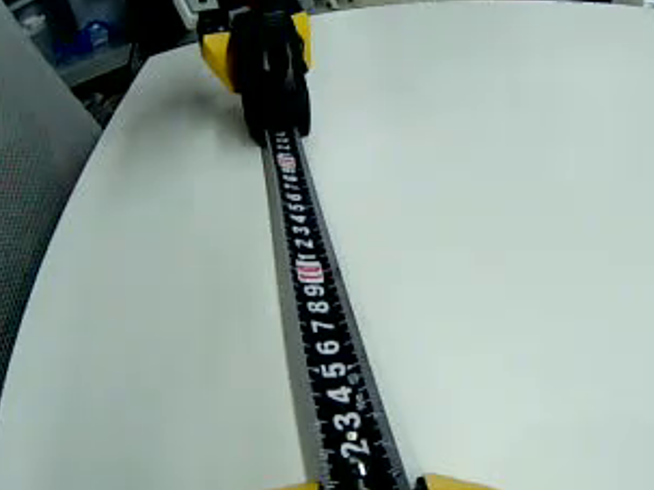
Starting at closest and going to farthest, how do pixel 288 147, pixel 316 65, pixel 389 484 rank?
pixel 389 484
pixel 288 147
pixel 316 65

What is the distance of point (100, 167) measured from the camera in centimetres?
33.0

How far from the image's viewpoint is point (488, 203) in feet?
0.74

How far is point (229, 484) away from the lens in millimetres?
132

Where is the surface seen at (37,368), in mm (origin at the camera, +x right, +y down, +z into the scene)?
(-138, 55, 179)

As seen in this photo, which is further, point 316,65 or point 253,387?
point 316,65

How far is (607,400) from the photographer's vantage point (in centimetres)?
13.1

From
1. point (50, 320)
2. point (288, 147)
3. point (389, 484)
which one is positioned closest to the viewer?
point (389, 484)

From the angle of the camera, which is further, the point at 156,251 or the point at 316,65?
the point at 316,65

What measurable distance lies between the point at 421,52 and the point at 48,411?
43.6cm

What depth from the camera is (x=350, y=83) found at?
1.249ft

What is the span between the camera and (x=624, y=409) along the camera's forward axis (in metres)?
0.13

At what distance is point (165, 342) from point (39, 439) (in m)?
0.07

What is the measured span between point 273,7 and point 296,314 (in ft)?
0.87

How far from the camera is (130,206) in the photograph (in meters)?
0.27

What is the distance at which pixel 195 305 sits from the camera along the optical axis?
19.8 centimetres

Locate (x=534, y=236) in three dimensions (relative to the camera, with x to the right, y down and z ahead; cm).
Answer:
(9.8, -0.5, 20.1)

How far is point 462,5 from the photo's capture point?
62.5cm

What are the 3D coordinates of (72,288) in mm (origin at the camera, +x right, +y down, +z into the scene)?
(-139, 22, 220)

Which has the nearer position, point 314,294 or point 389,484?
point 389,484

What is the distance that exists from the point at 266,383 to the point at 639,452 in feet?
0.44

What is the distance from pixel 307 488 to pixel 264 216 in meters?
0.16
